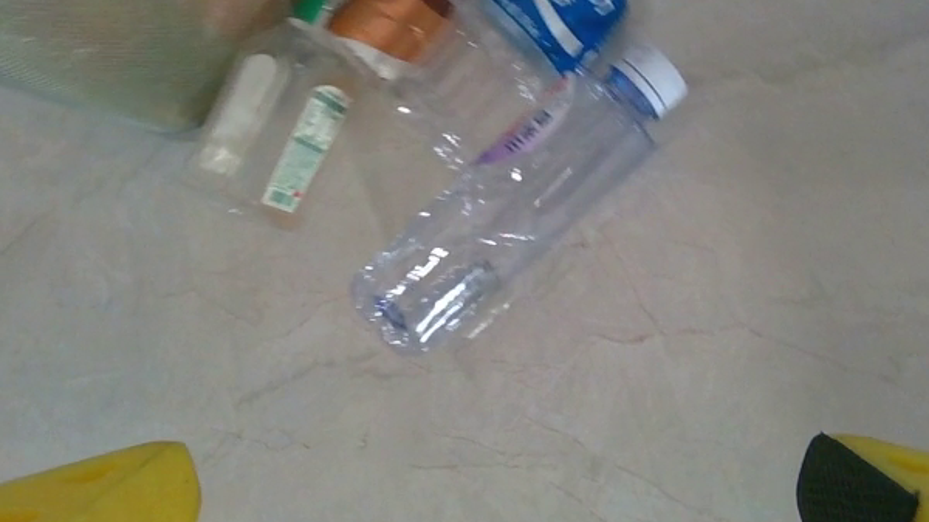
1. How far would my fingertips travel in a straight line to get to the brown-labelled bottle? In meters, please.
0.261
